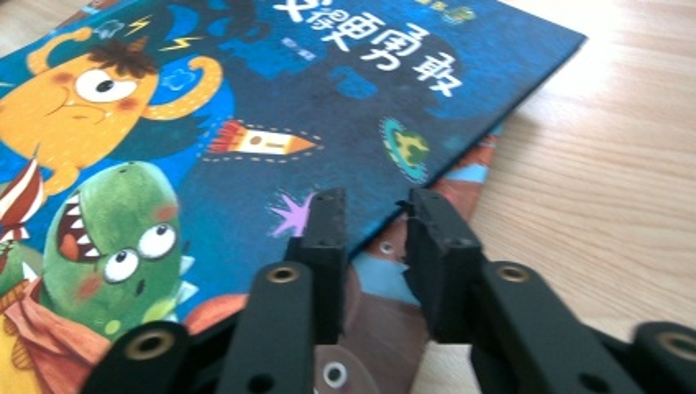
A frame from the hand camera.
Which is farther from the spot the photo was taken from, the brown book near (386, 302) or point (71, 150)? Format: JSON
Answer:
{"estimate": "point (71, 150)"}
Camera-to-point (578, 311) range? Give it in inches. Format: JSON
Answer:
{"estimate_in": 4.9}
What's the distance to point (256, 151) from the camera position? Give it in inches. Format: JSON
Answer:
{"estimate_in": 5.4}
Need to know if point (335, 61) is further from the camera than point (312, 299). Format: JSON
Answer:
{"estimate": true}
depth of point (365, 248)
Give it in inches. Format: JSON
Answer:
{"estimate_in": 4.8}
